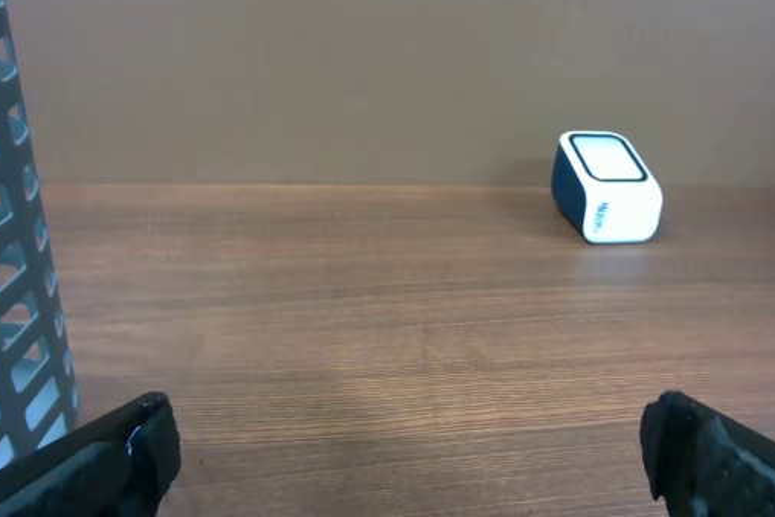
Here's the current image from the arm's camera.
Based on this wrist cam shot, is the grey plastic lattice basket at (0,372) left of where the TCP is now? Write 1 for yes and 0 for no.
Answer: 1
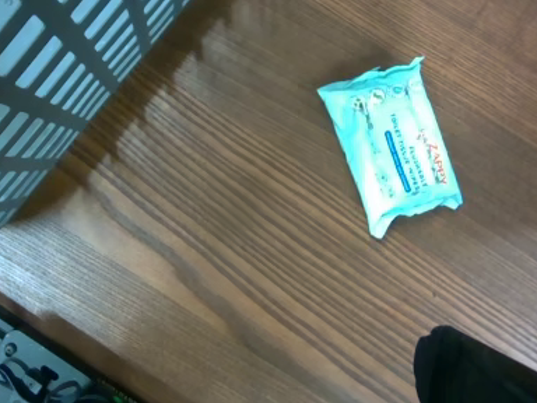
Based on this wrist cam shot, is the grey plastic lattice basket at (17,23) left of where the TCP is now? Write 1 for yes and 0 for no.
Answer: 1
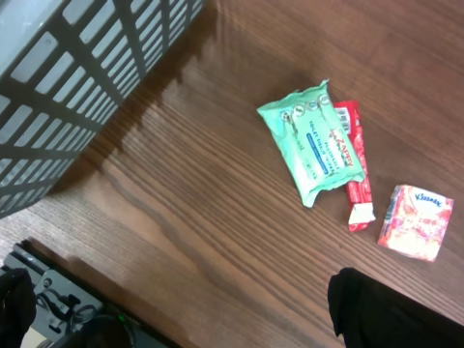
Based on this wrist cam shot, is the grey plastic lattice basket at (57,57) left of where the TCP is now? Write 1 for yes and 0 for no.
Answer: 1
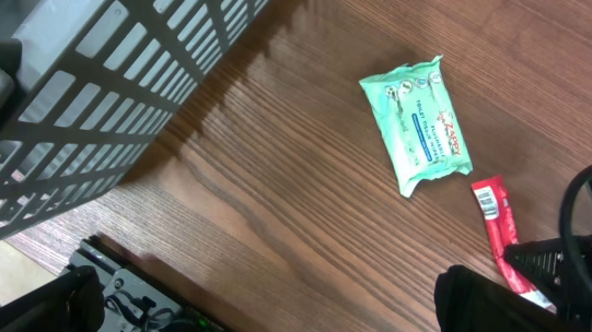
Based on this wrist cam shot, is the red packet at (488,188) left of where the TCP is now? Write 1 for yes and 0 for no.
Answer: 0
